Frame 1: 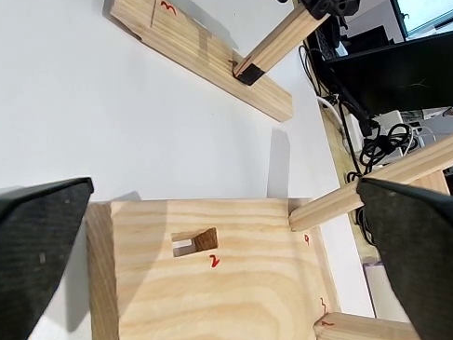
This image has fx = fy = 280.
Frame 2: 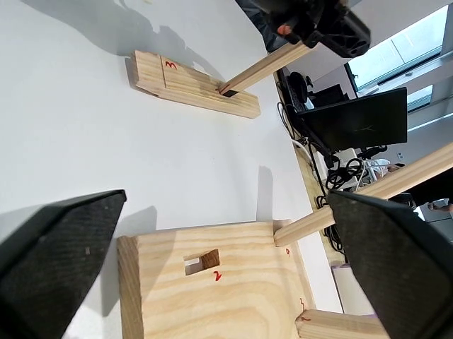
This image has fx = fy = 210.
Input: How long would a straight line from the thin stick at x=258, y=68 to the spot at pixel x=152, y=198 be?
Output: 0.195 m
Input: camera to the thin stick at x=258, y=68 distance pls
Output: 0.253 m
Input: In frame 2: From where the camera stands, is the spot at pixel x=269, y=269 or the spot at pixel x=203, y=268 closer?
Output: The spot at pixel x=203, y=268
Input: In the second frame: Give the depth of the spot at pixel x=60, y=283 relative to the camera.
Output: 0.057 m
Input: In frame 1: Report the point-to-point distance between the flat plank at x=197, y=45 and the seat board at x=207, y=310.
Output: 0.199 m
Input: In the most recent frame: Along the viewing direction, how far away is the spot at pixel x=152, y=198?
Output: 0.169 m
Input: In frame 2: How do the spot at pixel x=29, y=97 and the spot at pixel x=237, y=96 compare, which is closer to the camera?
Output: The spot at pixel x=29, y=97
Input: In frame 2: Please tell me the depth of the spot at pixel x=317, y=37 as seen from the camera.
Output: 0.177 m
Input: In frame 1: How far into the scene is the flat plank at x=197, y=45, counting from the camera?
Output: 0.236 m
